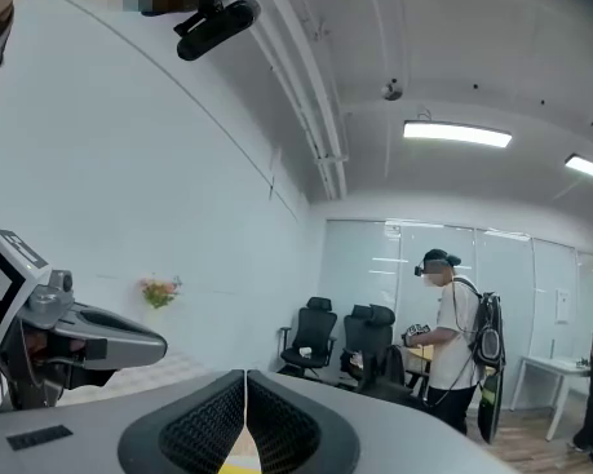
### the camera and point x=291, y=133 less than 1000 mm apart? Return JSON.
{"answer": false}

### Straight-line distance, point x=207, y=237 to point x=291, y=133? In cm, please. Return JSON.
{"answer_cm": 188.6}

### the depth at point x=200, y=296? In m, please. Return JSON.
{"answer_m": 1.014}

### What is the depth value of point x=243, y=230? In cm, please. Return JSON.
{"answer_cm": 143.8}

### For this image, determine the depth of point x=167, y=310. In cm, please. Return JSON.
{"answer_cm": 78.6}

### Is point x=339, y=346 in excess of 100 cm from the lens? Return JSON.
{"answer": true}

